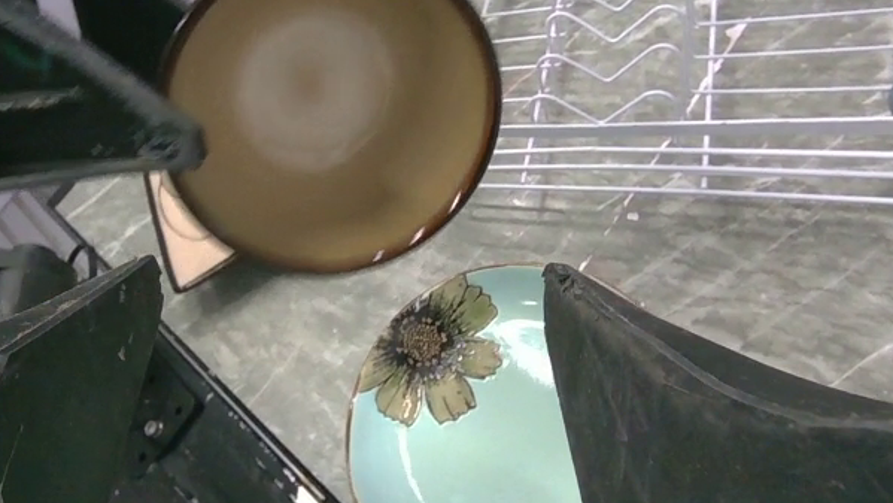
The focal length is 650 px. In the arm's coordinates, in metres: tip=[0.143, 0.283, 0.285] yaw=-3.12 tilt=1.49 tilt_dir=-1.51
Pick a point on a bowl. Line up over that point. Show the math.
Bowl: pixel (331, 73)
Where the gripper would land: (577, 488)
Gap right in the image ≈ -0.020 m
Gap up in the image ≈ 0.093 m
Image right, in the arm's axes = (cos(yaw), sin(yaw)) = (cos(-3.12), sin(-3.12)) = (-1.000, -0.022)
Image up, in the arm's axes = (-sin(yaw), cos(yaw)) = (0.022, -1.000)
Move = gap right × image right + gap up × image up = -0.020 × (-1.000, -0.022) + 0.093 × (0.022, -1.000) = (0.022, -0.093) m
New position = tip + move = (0.143, 0.283) + (0.022, -0.093) = (0.165, 0.190) m
Distance to move = √(0.022² + (-0.093)²) = 0.096 m
Lined up before moving (within 0.02 m)? 0.096 ≥ 0.02, so no
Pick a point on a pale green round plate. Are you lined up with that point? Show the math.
Pale green round plate: pixel (459, 457)
Where the gripper would land: (577, 488)
Gap right in the image ≈ -0.065 m
Gap up in the image ≈ 0.021 m
Image right, in the arm's axes = (cos(yaw), sin(yaw)) = (cos(-3.12), sin(-3.12)) = (-1.000, -0.022)
Image up, in the arm's axes = (-sin(yaw), cos(yaw)) = (0.022, -1.000)
Move = gap right × image right + gap up × image up = -0.065 × (-1.000, -0.022) + 0.021 × (0.022, -1.000) = (0.065, -0.020) m
New position = tip + move = (0.143, 0.283) + (0.065, -0.020) = (0.208, 0.263) m
Distance to move = √(0.065² + (-0.020)²) = 0.068 m
Lined up (within 0.02 m)? 0.068 ≥ 0.02, so no
